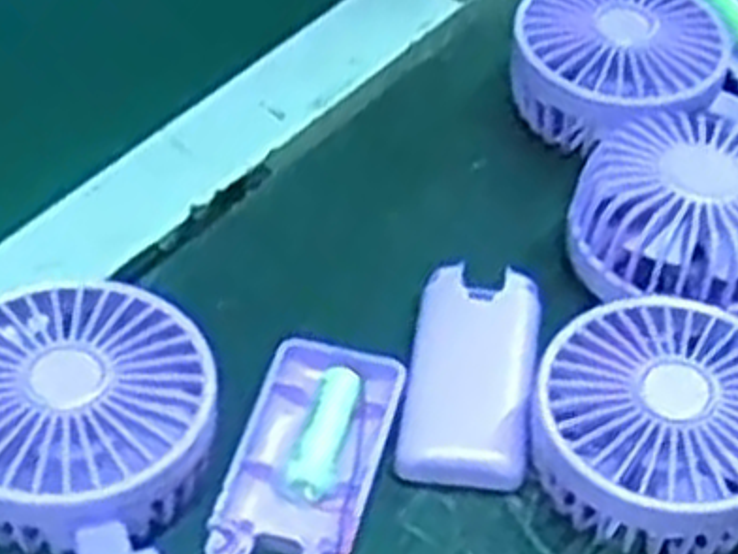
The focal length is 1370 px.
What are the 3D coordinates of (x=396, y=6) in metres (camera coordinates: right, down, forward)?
(0.014, -0.122, 0.638)

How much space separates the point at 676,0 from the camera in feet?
1.891

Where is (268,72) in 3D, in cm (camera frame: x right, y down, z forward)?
(-4.1, -8.6, 60.1)

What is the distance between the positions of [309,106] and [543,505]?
0.212 meters

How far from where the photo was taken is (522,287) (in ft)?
1.646

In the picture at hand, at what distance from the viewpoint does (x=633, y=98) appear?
21.28 inches

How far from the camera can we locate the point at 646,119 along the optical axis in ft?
1.707

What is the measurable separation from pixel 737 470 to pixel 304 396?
14.9 cm

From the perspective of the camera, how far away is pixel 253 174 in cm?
55.5

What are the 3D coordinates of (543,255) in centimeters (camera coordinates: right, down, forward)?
(7.5, -0.9, 58.8)

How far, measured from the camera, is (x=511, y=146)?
0.599 metres

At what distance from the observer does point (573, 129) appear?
1.841 ft

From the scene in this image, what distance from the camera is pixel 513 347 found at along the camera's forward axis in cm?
48.4

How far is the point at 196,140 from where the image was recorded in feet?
1.842
